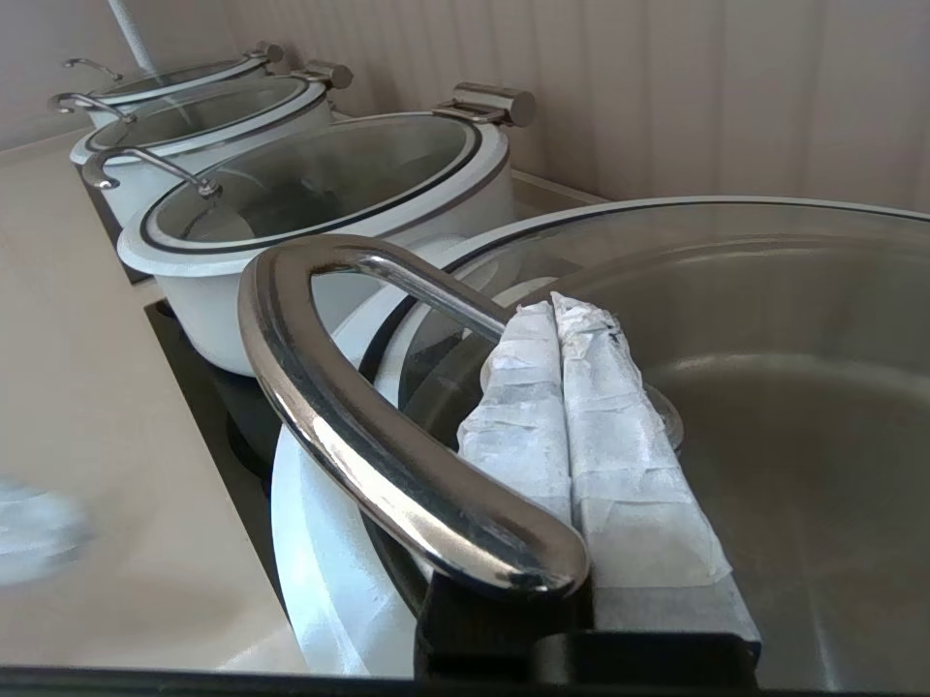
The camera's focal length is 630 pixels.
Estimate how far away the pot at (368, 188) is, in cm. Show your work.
Real size: about 36.3 cm
Endpoints: (171, 305), (528, 94)
Size in pixels = sqrt((528 - 171)^2 + (305 - 94)^2) = 415 px
Depth = focal length * real size / size in pixels = 630 * 36.3 / 415 = 55.1 cm
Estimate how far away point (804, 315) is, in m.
0.315
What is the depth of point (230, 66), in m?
1.095
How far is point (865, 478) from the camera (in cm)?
28.1
